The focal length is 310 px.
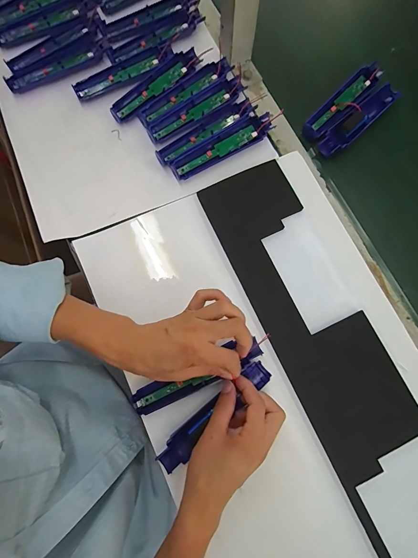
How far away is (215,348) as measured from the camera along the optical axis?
0.32m

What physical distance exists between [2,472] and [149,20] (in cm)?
66.2

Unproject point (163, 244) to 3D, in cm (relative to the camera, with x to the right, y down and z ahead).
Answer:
(-7.4, -5.6, 50.0)

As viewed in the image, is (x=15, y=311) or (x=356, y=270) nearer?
(x=15, y=311)

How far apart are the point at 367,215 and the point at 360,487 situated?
0.40 meters

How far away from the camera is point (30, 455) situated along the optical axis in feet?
0.93

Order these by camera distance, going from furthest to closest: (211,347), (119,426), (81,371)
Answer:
(81,371)
(119,426)
(211,347)

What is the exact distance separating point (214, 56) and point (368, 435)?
0.61 metres

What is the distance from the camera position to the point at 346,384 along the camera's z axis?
1.480ft

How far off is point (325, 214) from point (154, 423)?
1.236 feet

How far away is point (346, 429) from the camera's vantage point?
1.353 feet

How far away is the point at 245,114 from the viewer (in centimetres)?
47.3

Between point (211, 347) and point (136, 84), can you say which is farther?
point (136, 84)

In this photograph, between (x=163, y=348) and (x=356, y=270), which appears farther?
(x=356, y=270)

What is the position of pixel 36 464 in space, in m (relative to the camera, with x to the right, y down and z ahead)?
(-0.163, 0.175, 0.290)

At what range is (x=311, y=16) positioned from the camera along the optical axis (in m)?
0.77

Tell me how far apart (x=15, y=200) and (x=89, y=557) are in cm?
80.2

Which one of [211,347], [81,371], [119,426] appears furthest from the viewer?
[81,371]

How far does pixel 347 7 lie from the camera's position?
2.465 feet

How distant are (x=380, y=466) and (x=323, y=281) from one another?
238 mm

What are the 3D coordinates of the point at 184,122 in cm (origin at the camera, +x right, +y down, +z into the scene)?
(-3.8, -24.5, 47.9)

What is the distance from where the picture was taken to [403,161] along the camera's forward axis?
1.633 feet

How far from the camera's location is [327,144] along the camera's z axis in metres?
0.48
